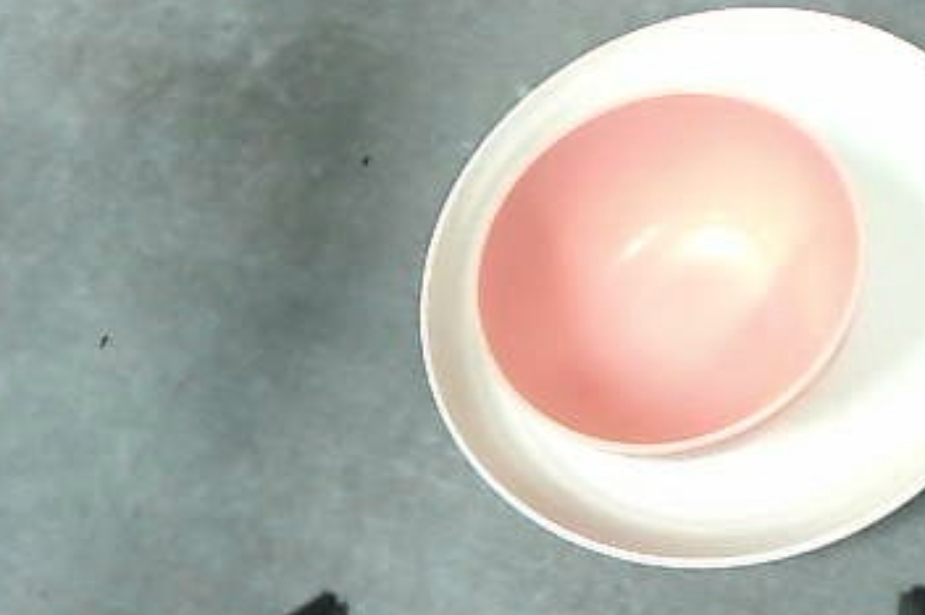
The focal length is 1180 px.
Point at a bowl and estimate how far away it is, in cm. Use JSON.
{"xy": [671, 258], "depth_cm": 41.5}
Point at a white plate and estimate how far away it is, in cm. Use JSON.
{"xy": [923, 369], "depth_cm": 37.2}
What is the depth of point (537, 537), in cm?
38.8
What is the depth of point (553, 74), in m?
0.465
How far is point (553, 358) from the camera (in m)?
0.385
